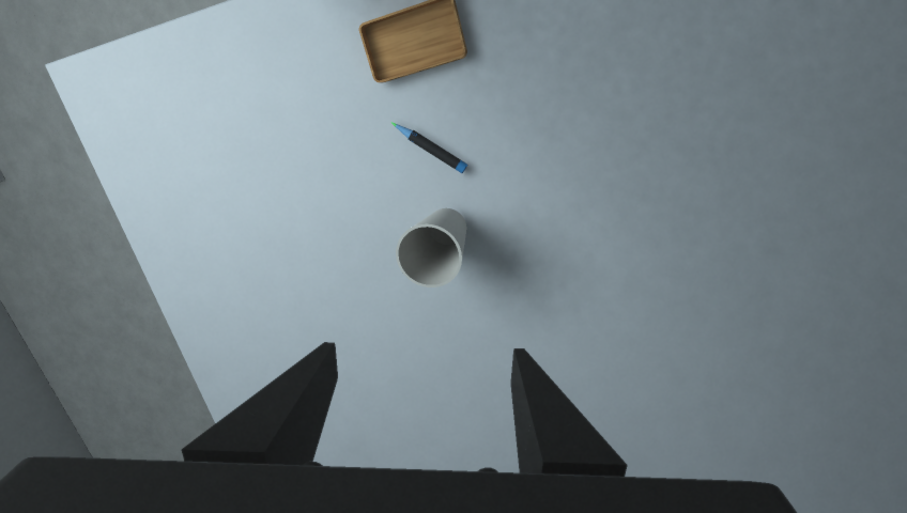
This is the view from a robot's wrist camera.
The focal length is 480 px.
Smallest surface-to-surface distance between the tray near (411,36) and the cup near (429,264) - 161 millimeters
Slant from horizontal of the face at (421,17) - 0 deg
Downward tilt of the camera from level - 67 deg
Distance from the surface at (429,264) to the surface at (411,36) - 260 millimeters
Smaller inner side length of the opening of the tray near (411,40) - 60 millimeters
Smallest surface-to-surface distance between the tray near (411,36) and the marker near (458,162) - 45 millimeters
